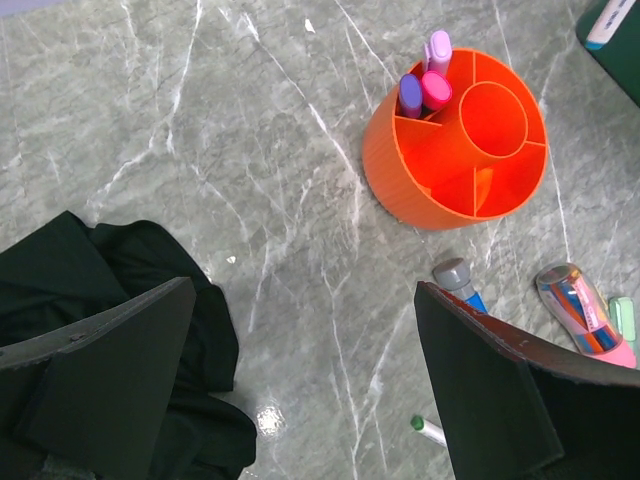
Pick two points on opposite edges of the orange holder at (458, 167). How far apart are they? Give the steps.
True span ≈ 16.4 cm
Opposite edges: (378, 197), (534, 98)
Span in the image = √((534 - 378)² + (197 - 98)²) = 185 px
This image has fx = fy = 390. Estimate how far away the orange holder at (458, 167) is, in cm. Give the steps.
Distance from the camera = focal length × true span / span in the image = 390 × 16.4 / 185 = 34.6 cm
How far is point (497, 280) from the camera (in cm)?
42.2
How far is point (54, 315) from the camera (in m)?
0.287
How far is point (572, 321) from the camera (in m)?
0.405
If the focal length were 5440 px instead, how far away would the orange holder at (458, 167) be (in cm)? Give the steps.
Distance from the camera = focal length × true span / span in the image = 5440 × 16.4 / 185 = 482.2 cm
